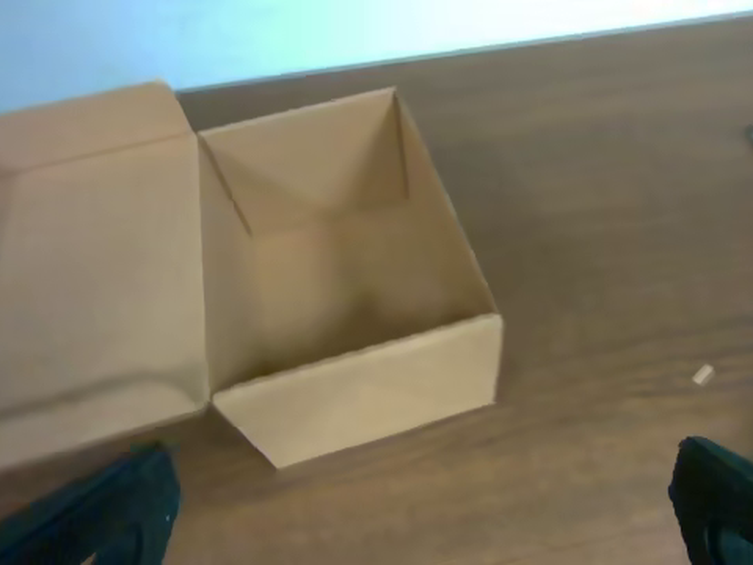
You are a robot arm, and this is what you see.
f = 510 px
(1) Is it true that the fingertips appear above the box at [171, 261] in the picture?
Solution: No.
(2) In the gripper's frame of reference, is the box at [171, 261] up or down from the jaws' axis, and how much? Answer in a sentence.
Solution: The up/down offset of the box at [171, 261] from the tool axis, in the gripper's frame, is 3.4 centimeters down.
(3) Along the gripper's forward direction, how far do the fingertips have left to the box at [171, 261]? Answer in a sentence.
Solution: Ignoring sideways offset, the box at [171, 261] is ahead of the fingertips along the gripper's axis by 17.3 centimeters.
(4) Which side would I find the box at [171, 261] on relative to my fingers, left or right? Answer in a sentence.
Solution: With respect to the fingers, the box at [171, 261] is located on the left.
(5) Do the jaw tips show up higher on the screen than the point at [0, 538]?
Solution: Yes.
